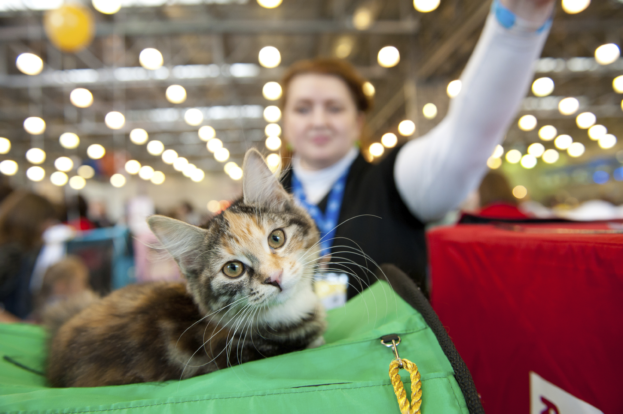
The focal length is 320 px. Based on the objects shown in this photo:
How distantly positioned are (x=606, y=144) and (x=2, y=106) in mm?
20829

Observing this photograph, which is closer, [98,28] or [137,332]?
[137,332]

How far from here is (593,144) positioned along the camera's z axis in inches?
572

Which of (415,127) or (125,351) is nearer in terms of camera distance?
(125,351)

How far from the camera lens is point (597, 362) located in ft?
1.82

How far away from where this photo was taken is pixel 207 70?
25.9 feet

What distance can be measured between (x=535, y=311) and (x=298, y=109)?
112 centimetres

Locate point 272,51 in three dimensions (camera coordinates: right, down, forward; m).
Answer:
(-0.54, -2.17, 4.48)

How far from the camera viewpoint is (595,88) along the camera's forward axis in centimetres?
1087

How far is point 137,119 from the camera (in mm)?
10734

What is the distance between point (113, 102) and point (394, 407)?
39.4 ft

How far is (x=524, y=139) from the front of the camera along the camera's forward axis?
48.8ft

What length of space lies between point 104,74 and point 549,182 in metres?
18.1

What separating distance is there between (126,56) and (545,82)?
857cm

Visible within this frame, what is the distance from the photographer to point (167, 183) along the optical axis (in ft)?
57.7

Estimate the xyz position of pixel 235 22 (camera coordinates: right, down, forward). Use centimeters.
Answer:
(-141, -342, 593)

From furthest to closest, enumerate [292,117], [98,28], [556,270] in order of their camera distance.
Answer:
[98,28], [292,117], [556,270]

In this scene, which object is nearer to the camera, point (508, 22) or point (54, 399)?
point (54, 399)

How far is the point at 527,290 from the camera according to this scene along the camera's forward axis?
0.70 meters

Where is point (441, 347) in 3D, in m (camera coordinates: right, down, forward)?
(0.22, 0.23, 0.53)

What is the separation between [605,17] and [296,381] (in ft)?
31.1

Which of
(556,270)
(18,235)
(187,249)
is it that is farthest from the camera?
(18,235)

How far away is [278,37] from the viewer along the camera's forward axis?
23.5 ft
